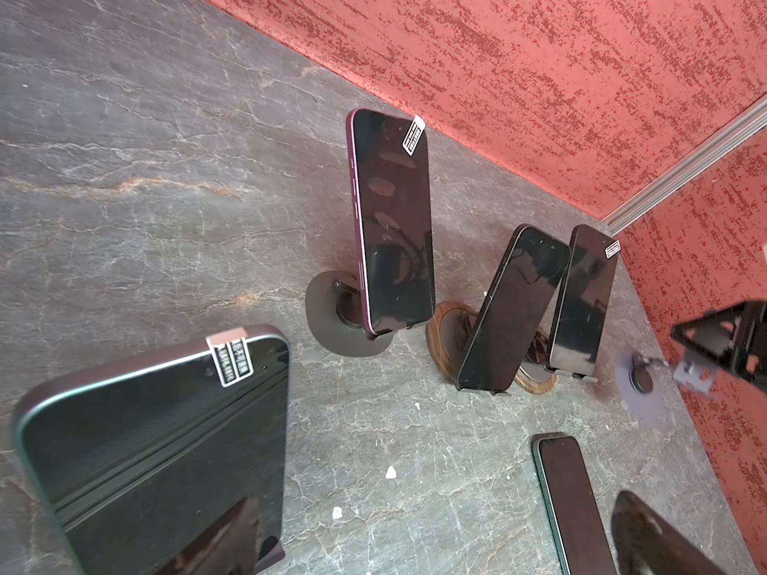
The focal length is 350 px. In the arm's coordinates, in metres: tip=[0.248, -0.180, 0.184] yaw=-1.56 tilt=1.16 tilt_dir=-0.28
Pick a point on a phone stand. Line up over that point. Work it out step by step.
Phone stand: at (334, 323)
Where the gripper would land: (279, 549)
Error right in the image ≈ 0.013 m
Error up in the image ≈ 0.156 m
Image right, in the arm's axes = (cos(yaw), sin(yaw)) = (cos(-1.56), sin(-1.56)) = (0.011, -1.000)
Image up, in the arm's axes = (-sin(yaw), cos(yaw)) = (1.000, 0.011)
Move = error right · image right + error up · image up = 0.013 · (0.011, -1.000) + 0.156 · (1.000, 0.011) = (0.156, -0.011) m
Goal = tip + move = (0.248, -0.180) + (0.156, -0.011) = (0.404, -0.191) m
Length of the move = √(0.156² + (-0.011)²) = 0.156 m
Already lined up (within 0.02 m)? 0.156 ≥ 0.02, so no
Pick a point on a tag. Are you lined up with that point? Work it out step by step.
Tag: at (229, 350)
Where the gripper would land: (279, 549)
Error right in the image ≈ -0.058 m
Error up in the image ≈ 0.046 m
Image right, in the arm's axes = (cos(yaw), sin(yaw)) = (cos(-1.56), sin(-1.56)) = (0.011, -1.000)
Image up, in the arm's axes = (-sin(yaw), cos(yaw)) = (1.000, 0.011)
Move = error right · image right + error up · image up = -0.058 · (0.011, -1.000) + 0.046 · (1.000, 0.011) = (0.045, 0.059) m
Goal = tip + move = (0.248, -0.180) + (0.045, 0.059) = (0.293, -0.121) m
Length of the move = √(0.045² + 0.059²) = 0.074 m
Lined up (within 0.02 m)? 0.074 ≥ 0.02, so no
